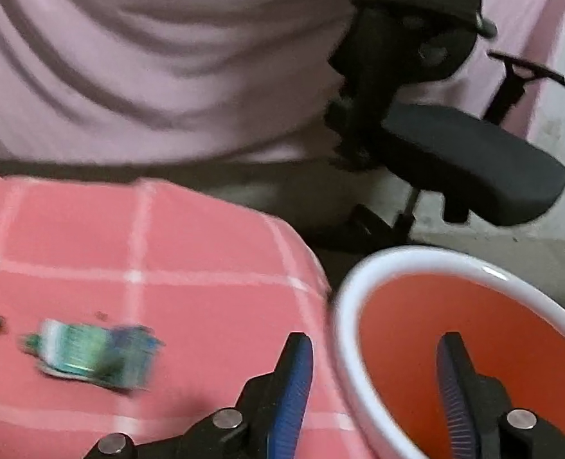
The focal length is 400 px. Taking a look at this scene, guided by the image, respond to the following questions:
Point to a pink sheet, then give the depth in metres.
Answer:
(144, 2), 0.741 metres

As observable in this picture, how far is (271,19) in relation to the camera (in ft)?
2.720

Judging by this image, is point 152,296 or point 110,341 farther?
point 152,296

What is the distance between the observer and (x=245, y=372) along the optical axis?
0.191 metres

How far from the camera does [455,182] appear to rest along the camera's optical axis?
1.742 feet

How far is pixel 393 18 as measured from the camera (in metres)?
0.513

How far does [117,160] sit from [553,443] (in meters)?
1.011

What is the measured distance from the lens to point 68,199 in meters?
0.270

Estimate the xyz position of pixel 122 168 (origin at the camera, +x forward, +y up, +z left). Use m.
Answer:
(0.967, 0.159, 0.425)

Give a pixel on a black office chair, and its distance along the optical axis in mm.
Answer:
(434,66), 886 mm

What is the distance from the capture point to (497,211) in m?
0.492

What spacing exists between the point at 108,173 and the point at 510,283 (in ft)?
3.112

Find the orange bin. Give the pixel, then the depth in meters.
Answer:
[498,323], 0.352 meters

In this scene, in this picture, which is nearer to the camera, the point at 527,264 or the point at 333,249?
the point at 333,249

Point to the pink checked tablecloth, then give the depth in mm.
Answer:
(124,253), 245 mm

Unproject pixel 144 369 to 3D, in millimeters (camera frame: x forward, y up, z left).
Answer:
(164, -61, 65)

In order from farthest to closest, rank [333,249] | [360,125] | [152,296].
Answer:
[333,249]
[360,125]
[152,296]

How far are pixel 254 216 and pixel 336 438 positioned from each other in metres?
0.198

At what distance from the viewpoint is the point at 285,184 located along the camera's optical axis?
115.4 cm

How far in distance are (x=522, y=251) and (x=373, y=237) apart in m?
0.803

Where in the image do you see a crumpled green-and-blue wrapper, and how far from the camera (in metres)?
[92,346], 0.168 metres

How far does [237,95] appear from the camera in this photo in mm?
925
